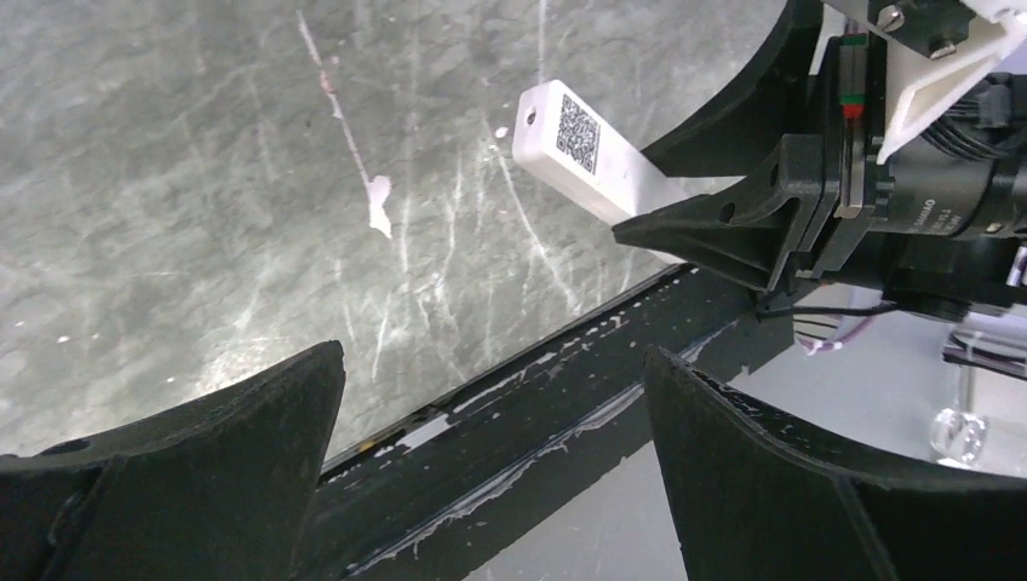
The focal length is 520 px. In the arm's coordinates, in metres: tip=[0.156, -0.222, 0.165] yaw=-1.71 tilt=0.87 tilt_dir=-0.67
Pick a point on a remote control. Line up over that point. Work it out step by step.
Remote control: at (581, 153)
Spot straight below the gripper: (353, 282)
Error right in the picture: about 0.075 m
Error up in the picture: about 0.064 m
Picture right, in the arm's axes = (cos(yaw), sin(yaw)) = (cos(-1.71), sin(-1.71)) = (-0.139, -0.990)
Picture up, in the arm's axes = (-sin(yaw), cos(yaw)) = (0.990, -0.139)
Move = error right * picture right + error up * picture up = 0.075 * (-0.139, -0.990) + 0.064 * (0.990, -0.139) = (0.053, -0.083) m
Goal = tip + move = (0.156, -0.222) + (0.053, -0.083) = (0.209, -0.305) m
Length of the move = sqrt(0.053^2 + (-0.083)^2) = 0.098 m
Lined up already (within 0.02 m)? 0.098 >= 0.02, so no
